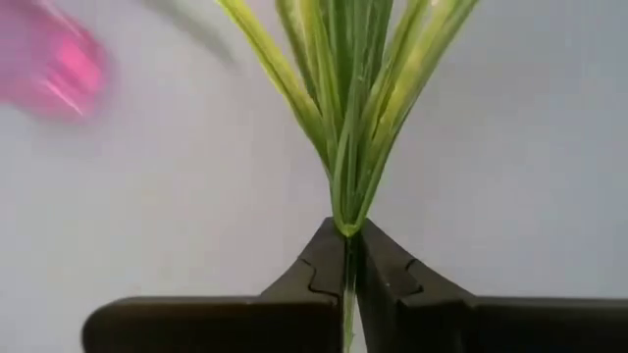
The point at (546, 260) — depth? ~155 millimeters
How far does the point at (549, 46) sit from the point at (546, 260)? ~115 millimeters
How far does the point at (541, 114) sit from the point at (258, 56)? ~170 millimeters
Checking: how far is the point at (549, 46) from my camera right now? ~172 millimeters
